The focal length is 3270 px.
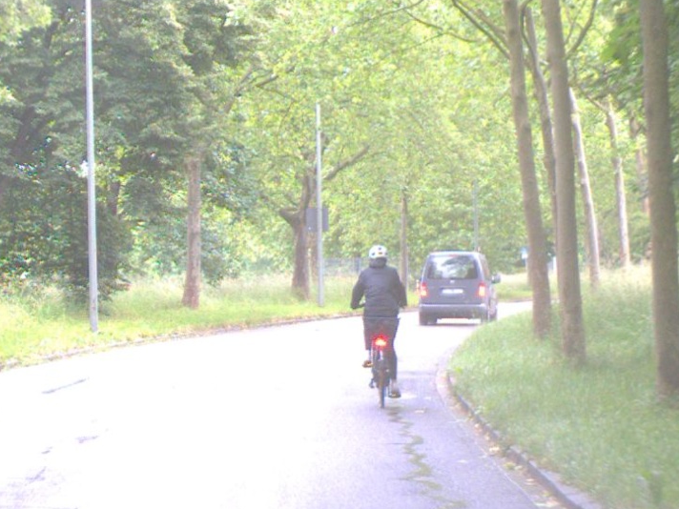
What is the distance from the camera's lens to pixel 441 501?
2167 centimetres

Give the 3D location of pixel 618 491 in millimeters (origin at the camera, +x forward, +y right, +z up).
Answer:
(20233, 1728, -1456)

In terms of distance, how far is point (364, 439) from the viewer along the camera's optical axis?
29.1 m

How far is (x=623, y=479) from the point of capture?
20.4 metres

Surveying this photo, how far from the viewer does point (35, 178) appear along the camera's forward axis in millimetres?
79576

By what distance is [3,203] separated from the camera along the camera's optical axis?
79.7m

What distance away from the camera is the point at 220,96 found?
255ft

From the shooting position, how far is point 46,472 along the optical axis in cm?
2483

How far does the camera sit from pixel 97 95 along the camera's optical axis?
76718 mm

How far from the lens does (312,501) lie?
21433 millimetres
